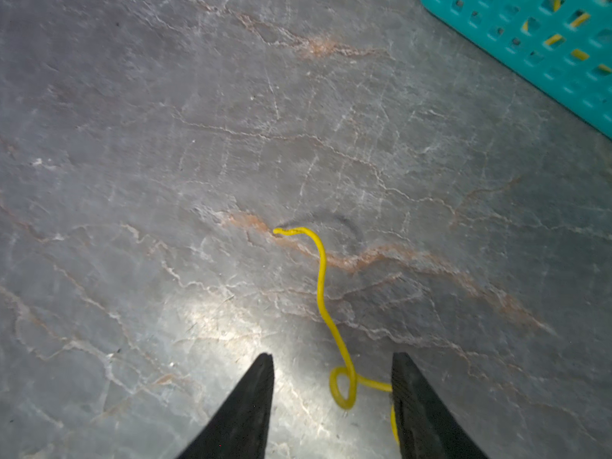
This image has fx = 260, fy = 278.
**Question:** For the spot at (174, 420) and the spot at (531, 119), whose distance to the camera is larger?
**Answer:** the spot at (174, 420)

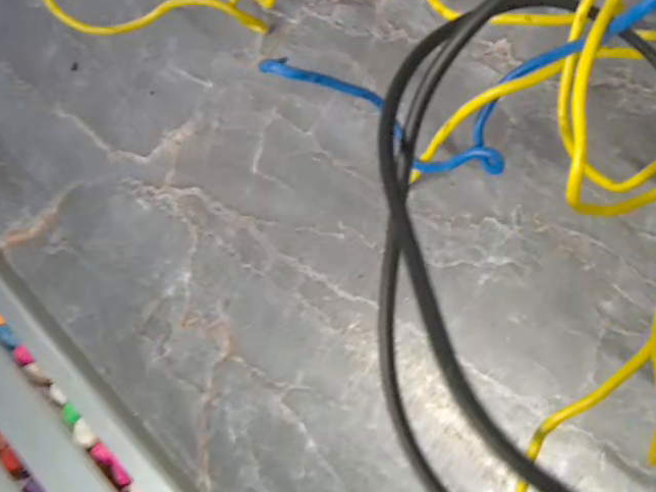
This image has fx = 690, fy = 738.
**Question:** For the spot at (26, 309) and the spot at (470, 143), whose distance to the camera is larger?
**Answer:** the spot at (26, 309)

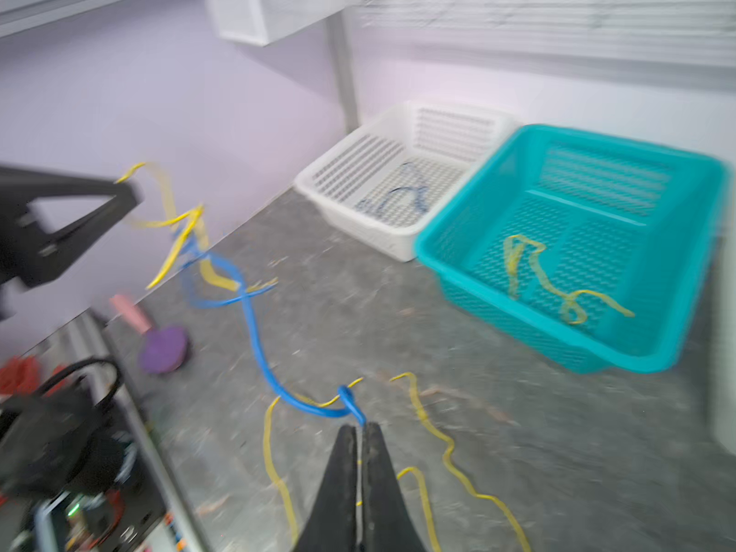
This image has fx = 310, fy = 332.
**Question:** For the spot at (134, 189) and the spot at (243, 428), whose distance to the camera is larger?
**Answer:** the spot at (243, 428)

